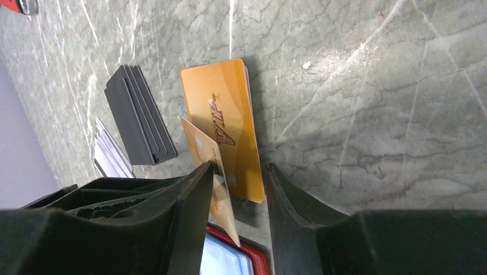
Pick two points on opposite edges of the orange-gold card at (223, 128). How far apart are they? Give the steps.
True span ≈ 8.6 cm
Edge pixels: (211, 64), (236, 195)
Span in pixels = √((236 - 211)² + (195 - 64)²) = 133 px
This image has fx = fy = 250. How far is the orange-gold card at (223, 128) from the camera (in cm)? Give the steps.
Distance = focal length · true span / span in pixels = 250 · 8.6 / 133 = 16.2 cm
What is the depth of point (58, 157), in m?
0.507
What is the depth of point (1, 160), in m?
0.560
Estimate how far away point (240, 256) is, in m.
0.184
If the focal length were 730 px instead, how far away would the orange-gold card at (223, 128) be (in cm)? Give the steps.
Distance = focal length · true span / span in pixels = 730 · 8.6 / 133 = 47.2 cm
